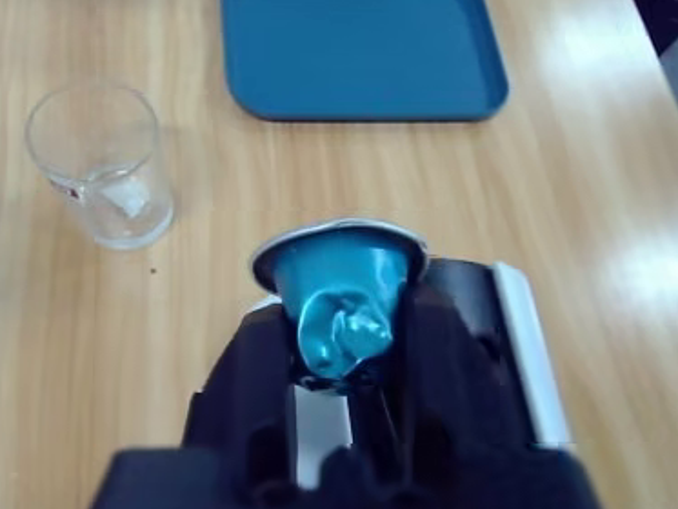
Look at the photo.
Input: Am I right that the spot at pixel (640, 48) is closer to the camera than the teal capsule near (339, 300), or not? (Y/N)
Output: N
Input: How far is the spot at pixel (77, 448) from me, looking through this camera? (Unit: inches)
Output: 12.2 in
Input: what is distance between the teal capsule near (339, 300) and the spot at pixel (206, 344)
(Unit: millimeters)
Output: 272 mm
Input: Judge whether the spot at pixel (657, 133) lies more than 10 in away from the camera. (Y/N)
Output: Y
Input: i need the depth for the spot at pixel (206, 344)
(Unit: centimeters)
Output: 34.9 cm
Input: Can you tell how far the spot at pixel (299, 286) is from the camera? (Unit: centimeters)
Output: 10.0 cm
